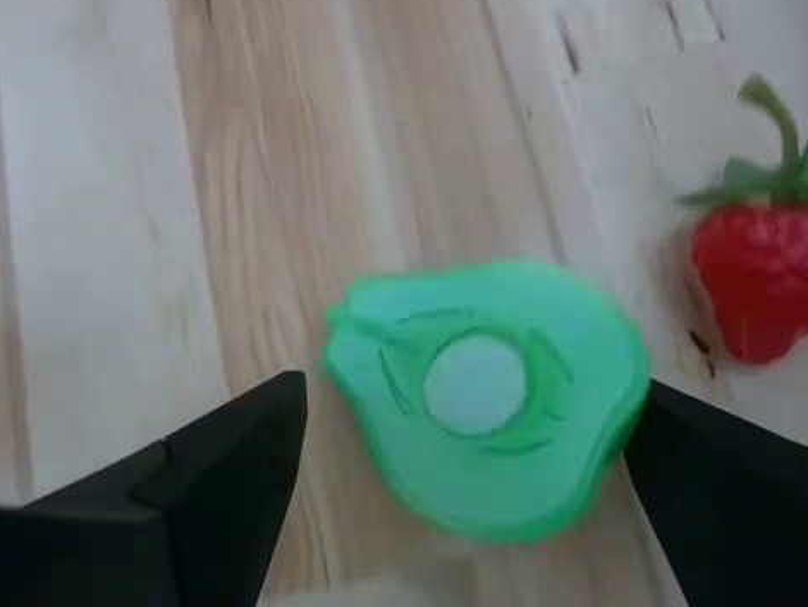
When the gripper slides sideways to push the strawberry at <793, 238>, which side of the gripper trails, right or left, from the camera's view?
=> left
In a mirror-image copy of the picture, is the green slice at <487, 360> farther right than the strawberry at <793, 238>?
=> yes
